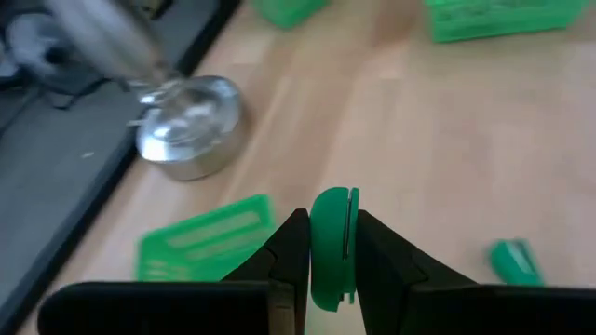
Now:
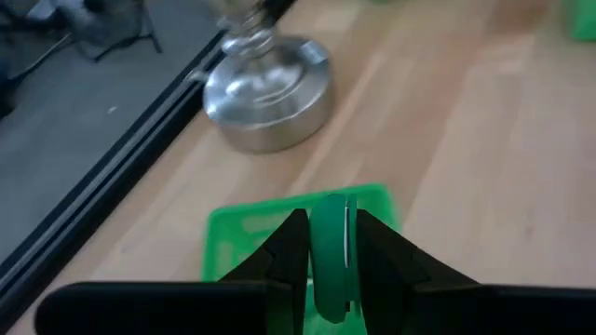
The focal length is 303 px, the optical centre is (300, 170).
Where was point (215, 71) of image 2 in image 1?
[147, 116]
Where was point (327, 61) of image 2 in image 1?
[237, 94]
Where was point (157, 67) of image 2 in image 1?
[127, 106]
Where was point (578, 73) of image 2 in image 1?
[436, 71]
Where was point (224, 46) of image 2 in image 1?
[142, 100]
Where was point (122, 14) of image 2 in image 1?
[84, 60]
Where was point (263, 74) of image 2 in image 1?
[182, 115]
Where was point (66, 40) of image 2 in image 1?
[34, 94]
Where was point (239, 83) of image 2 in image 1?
[165, 125]
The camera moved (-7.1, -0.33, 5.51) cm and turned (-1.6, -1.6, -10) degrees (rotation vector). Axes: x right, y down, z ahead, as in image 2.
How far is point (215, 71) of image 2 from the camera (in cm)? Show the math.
Same point in image 1: (147, 116)
Lens distortion: small
Without the rotation = (147, 116) rotated by (1.6, 1.6, 10) degrees = (169, 83)
Parallax in x = 169 - 215 = -46 px
Pixels from centre = 169 - 300 = -131 px
Depth = (focal length * move right - pixels from centre * move ahead) / parallax = (303 * (-7.1) - (-131) * 5.51) / (-46) = (-2151.3 - (-721.81)) / (-46) = -1429.49 / (-46) = 31.1 cm
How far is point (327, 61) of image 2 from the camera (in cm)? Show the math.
Same point in image 1: (237, 94)
Lens distortion: small
Without the rotation = (237, 94) rotated by (1.6, 1.6, 10) degrees = (260, 76)
Parallax in x = 260 - 327 = -67 px
Pixels from centre = 260 - 300 = -40 px
Depth = (focal length * move right - pixels from centre * move ahead) / parallax = (303 * (-7.1) - (-40) * 5.51) / (-67) = (-2151.3 - (-220.4)) / (-67) = -1930.9 / (-67) = 28.8 cm
